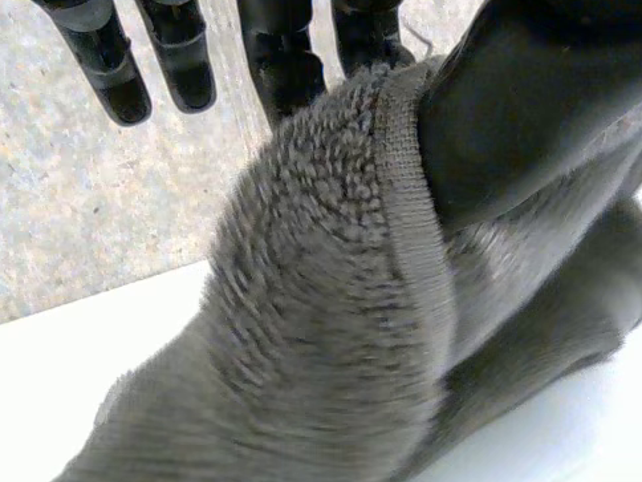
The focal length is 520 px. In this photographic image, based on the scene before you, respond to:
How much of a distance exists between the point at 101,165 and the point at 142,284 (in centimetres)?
15.0

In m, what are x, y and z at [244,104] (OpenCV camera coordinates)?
(-0.096, -0.174, 0.675)

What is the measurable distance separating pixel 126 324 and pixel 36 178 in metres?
0.205

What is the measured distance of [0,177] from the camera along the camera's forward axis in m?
0.597

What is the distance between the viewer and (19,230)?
2.011 feet

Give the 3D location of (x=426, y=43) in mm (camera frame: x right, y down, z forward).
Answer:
(151, -282, 742)

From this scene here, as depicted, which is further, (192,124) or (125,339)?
(192,124)

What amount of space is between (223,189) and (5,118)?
0.814ft

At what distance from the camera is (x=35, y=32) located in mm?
583

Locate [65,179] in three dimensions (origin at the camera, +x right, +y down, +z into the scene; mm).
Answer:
(-295, -70, 620)

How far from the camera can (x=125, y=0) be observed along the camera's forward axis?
60.4 cm

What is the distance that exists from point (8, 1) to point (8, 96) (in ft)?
0.315

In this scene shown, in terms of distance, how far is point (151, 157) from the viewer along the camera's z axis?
2.127 feet

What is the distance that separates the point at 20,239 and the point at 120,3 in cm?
29.2

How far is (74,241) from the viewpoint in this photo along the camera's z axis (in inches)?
25.02

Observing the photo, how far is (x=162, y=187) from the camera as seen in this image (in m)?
0.659

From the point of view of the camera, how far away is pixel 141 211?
65.6cm

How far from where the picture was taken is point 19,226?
61.2cm

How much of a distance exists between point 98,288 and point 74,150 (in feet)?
0.550

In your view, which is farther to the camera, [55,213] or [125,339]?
[55,213]
